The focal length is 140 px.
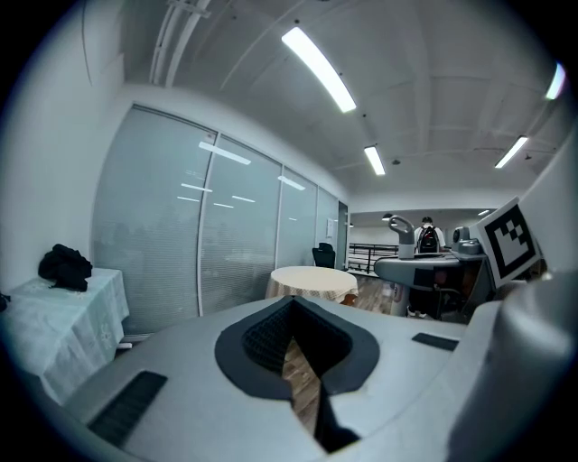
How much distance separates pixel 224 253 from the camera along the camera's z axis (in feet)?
4.873

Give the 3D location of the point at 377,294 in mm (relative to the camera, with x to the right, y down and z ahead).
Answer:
(1856, 1411, 2510)

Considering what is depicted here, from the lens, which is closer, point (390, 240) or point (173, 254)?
point (173, 254)

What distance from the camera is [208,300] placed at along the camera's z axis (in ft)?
4.308

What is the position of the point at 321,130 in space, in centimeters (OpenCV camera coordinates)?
(65.8, -218.5, 258.6)

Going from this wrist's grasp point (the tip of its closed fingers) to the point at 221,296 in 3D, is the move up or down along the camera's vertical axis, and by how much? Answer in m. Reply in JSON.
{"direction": "down", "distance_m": 0.747}

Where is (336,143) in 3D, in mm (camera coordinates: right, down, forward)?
(1117, -2118, 2963)

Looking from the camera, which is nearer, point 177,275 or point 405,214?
point 177,275

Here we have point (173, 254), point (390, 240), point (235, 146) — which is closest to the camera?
point (173, 254)

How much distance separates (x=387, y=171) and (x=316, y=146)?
102.30 inches

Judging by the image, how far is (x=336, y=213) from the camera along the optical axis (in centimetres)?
363.9

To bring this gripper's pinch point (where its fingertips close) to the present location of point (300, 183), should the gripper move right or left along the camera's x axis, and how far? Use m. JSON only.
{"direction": "right", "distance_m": 0.165}

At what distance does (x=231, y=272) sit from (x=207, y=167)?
125.1cm

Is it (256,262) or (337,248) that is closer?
(256,262)

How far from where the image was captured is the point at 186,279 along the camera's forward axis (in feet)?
3.829

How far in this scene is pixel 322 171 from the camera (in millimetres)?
3092

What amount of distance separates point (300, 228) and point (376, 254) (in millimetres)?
3311

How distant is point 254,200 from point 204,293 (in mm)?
1290

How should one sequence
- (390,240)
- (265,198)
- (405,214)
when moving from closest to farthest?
(265,198) < (405,214) < (390,240)

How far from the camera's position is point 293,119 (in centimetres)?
230.5

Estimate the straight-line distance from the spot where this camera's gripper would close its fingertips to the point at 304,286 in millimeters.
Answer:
1169

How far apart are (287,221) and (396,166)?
3.824 metres

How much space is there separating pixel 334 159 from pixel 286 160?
207.7 centimetres

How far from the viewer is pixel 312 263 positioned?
2.812m

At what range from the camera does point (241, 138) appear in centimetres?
156.7

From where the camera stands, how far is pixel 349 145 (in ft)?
9.676

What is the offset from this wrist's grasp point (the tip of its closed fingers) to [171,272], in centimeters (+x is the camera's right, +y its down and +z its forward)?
(-118.6, 37.5, 94.8)
